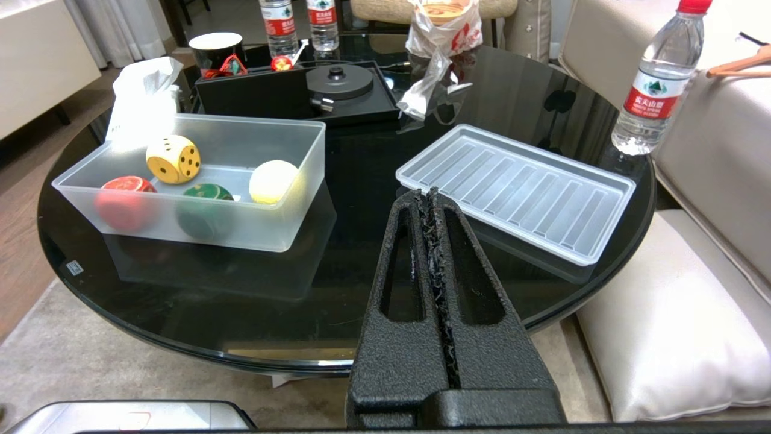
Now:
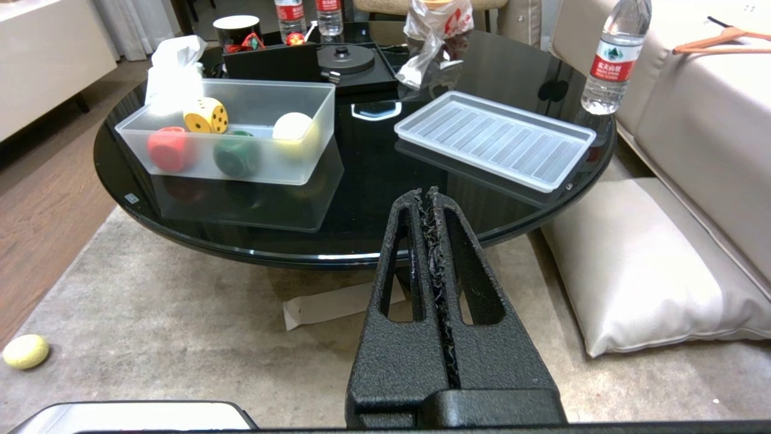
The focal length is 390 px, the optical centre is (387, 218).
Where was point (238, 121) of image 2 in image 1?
[213, 161]
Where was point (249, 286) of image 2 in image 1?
hidden
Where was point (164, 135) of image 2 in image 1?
[114, 194]
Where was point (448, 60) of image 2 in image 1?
[456, 83]
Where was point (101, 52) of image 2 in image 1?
[82, 60]
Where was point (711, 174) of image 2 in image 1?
[750, 214]
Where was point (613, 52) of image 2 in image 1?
[655, 85]
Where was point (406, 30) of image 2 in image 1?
[408, 46]
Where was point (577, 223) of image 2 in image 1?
hidden
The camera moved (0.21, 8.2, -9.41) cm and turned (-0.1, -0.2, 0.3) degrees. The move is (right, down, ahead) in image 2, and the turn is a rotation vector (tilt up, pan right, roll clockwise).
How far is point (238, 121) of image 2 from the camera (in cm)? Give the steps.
Same point in image 1: (213, 161)
Lens distortion: small
Without the rotation = (213, 161) rotated by (0.1, 0.2, -0.3) degrees = (214, 161)
Shift in y = 161 - 121 = 40 px
Pixels from centre = 161 - 218 = -57 px
Depth = (focal length * move down - pixels from centre * move ahead) / shift = (390 * 8.2 - (-57) * (-9.41)) / 40 = (3198 - 536.37) / 40 = 2661.63 / 40 = 66.5 cm
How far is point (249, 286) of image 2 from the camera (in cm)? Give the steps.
Same point in image 1: hidden, so can't triangulate
Depth by eye: about 92.9 cm
